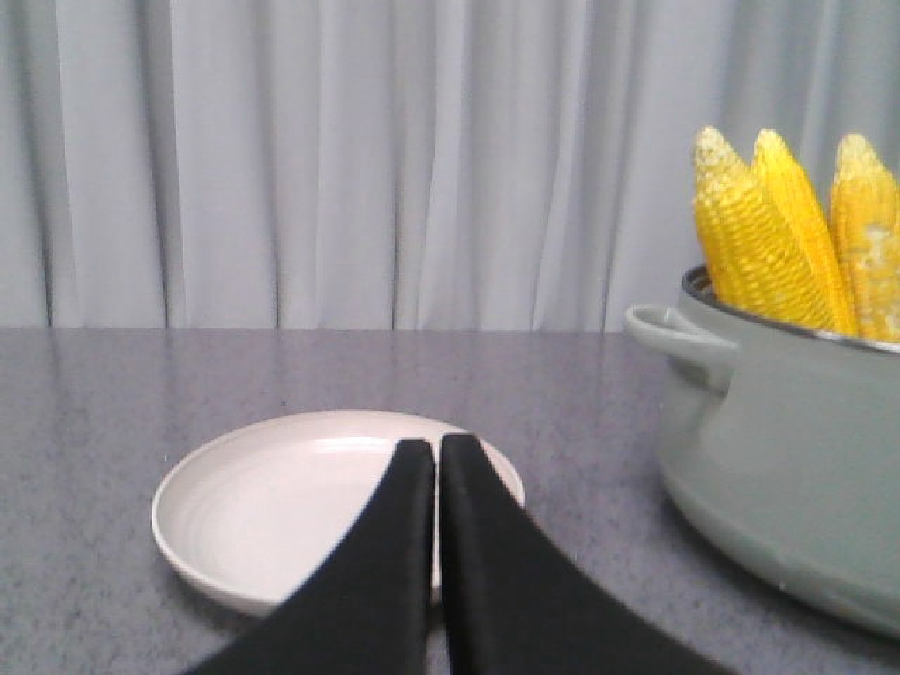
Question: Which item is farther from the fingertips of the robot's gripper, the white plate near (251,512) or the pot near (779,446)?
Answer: white plate

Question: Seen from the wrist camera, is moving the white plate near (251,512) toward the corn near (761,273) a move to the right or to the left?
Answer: right

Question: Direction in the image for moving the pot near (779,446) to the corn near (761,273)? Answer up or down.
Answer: up

